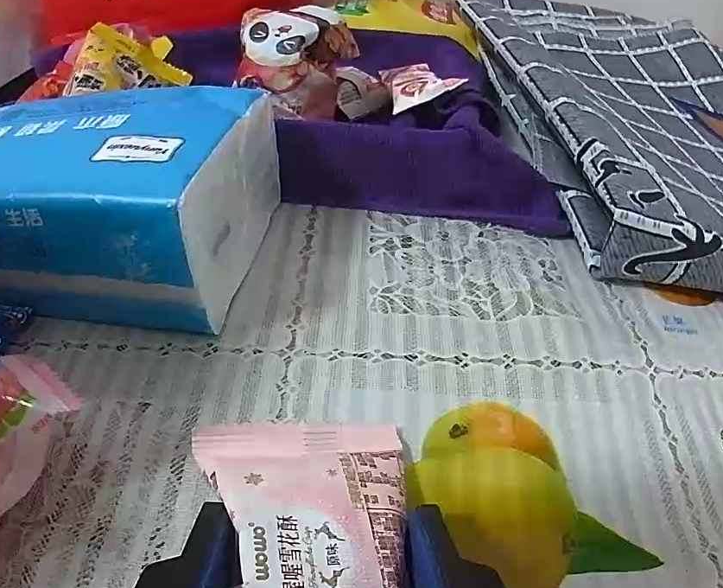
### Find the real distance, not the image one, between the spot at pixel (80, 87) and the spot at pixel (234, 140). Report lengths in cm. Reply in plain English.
The straight-line distance between the spot at pixel (80, 87) and the spot at pixel (234, 140) is 12.9 cm.

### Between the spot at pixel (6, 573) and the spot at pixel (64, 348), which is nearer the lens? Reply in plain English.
The nearer to the camera, of the spot at pixel (64, 348) and the spot at pixel (6, 573), is the spot at pixel (6, 573).

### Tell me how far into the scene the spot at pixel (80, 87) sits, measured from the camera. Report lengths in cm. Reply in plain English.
The distance from the camera to the spot at pixel (80, 87) is 22.6 cm.

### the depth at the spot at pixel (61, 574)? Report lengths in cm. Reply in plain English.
The depth of the spot at pixel (61, 574) is 10.1 cm.

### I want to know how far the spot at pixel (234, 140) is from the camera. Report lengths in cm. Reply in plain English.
The spot at pixel (234, 140) is at a depth of 16.3 cm.

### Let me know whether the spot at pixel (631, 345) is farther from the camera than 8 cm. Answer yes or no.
yes

